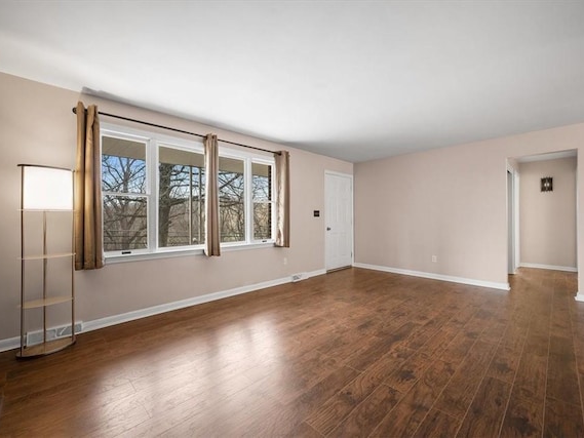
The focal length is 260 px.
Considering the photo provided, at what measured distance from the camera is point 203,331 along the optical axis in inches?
109

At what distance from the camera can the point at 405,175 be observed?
5.37m

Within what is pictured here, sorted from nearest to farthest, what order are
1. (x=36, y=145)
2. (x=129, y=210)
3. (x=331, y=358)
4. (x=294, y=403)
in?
1. (x=294, y=403)
2. (x=331, y=358)
3. (x=36, y=145)
4. (x=129, y=210)

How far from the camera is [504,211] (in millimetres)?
4138

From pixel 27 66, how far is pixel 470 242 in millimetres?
6158

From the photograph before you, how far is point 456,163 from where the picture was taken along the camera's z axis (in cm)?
467

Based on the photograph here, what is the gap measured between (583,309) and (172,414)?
470 cm

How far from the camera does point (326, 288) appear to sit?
434 cm

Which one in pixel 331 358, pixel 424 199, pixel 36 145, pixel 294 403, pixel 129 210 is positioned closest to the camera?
pixel 294 403

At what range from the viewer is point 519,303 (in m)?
3.45

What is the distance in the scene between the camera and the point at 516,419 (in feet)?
4.82

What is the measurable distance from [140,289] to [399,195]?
16.1 ft

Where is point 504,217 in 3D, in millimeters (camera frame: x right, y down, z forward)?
(3494, -17, 4134)

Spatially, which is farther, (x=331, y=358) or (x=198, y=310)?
(x=198, y=310)

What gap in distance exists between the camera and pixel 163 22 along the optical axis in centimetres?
179

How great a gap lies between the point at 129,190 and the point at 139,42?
1.73m

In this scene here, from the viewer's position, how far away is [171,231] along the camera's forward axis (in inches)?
139

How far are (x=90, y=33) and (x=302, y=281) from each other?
420 cm

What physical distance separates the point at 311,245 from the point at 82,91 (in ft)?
13.2

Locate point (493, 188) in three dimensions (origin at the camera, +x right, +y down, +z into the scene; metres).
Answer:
(3.39, -0.52, 4.25)

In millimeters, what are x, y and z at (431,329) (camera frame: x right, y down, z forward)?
(1476, 1167, 2681)

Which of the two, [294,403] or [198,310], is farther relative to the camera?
[198,310]

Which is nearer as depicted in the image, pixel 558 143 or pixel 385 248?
pixel 558 143
